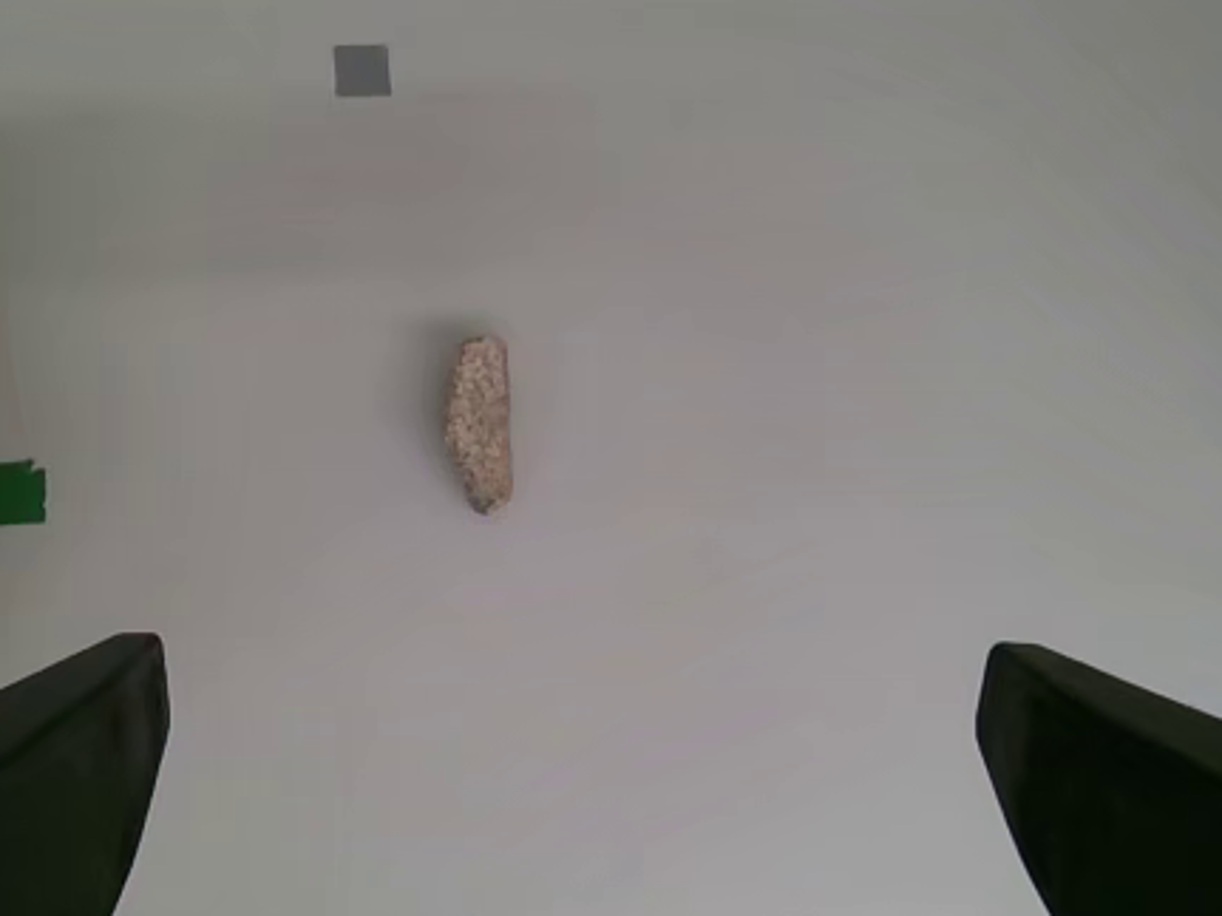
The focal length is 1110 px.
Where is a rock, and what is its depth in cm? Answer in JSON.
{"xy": [477, 421], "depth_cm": 43.5}
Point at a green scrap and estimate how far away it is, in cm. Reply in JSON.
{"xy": [4, 494], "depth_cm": 43.8}
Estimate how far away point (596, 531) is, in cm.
46.1
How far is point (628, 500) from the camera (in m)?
0.47
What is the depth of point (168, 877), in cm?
41.8
